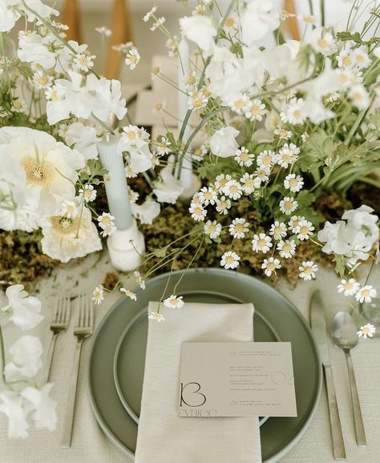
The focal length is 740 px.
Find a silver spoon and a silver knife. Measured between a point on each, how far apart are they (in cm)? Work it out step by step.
Silver spoon: pixel (349, 343), depth ≈ 89.3 cm
Silver knife: pixel (328, 372), depth ≈ 86.8 cm
Offset in the image plane ≈ 4.2 cm
Depth offset = 89.3 - 86.8 = 2.5 cm
Straight-line distance = √(offset in the image plane² + depth offset²) = √(4.2² + 2.5²) = 4.9 cm
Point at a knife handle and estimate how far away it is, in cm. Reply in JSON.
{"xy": [334, 416], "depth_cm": 84.2}
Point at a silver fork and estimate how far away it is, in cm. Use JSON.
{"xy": [82, 336], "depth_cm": 91.2}
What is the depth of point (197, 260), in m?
0.956
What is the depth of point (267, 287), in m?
0.924
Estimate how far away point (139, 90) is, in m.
1.186
